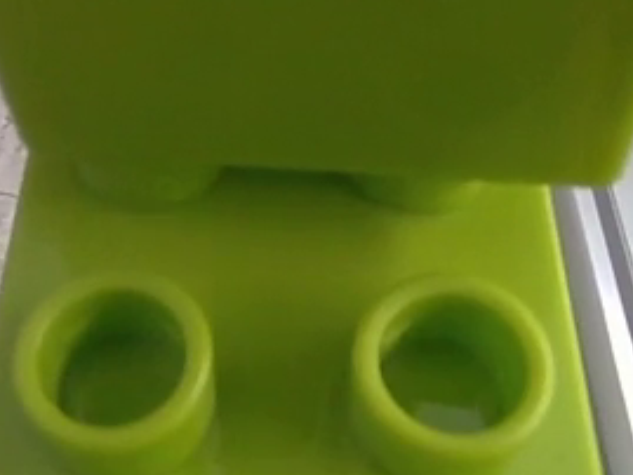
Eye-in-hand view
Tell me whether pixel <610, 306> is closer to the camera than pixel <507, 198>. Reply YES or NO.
NO
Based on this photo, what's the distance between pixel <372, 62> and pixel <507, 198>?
approx. 0.019 m
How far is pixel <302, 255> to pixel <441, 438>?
approx. 0.015 m
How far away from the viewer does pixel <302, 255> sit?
approx. 0.058 m
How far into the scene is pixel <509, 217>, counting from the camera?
approx. 0.060 m
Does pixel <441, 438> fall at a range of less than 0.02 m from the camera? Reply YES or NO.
NO
